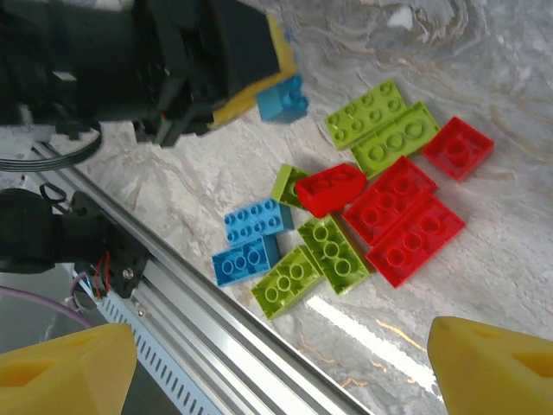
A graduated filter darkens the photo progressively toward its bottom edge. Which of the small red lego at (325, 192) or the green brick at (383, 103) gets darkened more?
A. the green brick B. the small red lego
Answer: B.
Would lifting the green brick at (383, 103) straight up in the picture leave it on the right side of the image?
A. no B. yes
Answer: B.
